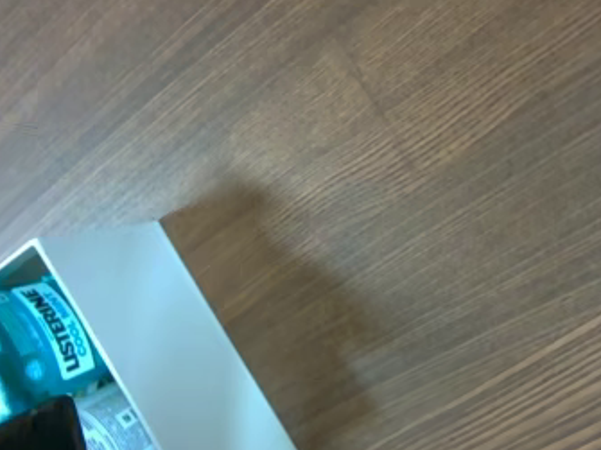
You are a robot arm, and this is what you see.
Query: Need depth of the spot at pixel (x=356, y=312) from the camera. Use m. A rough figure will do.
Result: Close to 0.36 meters.
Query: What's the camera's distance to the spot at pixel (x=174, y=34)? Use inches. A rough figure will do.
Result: It's about 15 inches away.
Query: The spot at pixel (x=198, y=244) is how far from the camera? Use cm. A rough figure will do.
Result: Looks like 40 centimeters.
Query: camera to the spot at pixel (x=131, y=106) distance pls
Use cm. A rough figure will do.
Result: 41 centimeters or so.
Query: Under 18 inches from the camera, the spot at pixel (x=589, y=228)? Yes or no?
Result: Yes
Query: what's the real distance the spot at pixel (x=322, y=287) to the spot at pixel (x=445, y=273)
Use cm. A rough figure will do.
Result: Somewhere around 8 centimeters.
